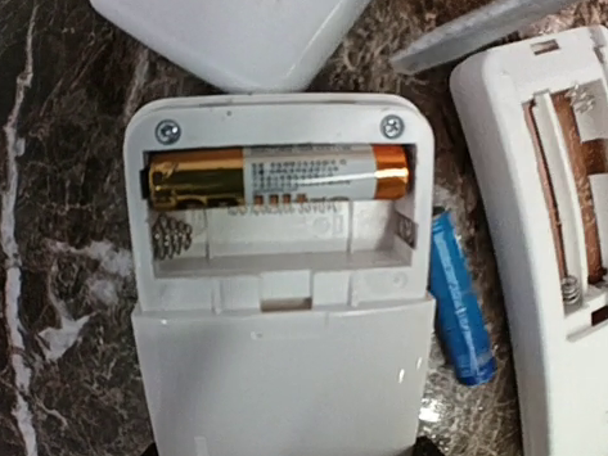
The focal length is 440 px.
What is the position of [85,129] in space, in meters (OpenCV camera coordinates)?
(-0.051, -0.023, 0.093)

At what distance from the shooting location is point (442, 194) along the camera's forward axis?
9.6 centimetres

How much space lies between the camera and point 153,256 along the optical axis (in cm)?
7.3

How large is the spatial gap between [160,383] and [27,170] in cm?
6.3

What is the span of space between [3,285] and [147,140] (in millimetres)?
71

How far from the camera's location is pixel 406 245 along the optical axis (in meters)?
0.08

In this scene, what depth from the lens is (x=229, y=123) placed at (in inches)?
2.71

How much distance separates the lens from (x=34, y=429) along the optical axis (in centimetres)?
10.6

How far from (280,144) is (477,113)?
0.122ft

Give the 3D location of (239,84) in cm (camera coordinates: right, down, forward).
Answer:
(-1.1, -2.6, 7.6)

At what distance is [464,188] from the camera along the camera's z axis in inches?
3.76

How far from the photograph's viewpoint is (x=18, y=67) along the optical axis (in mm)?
90

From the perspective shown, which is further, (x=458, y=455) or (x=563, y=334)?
(x=458, y=455)

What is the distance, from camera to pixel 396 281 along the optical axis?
0.08 metres

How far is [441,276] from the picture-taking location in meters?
0.09

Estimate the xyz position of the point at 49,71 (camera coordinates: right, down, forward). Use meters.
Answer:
(-0.062, -0.039, 0.090)

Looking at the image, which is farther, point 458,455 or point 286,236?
point 458,455

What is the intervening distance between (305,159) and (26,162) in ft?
0.24

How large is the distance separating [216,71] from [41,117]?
5.1cm

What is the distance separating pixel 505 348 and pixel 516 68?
68 millimetres
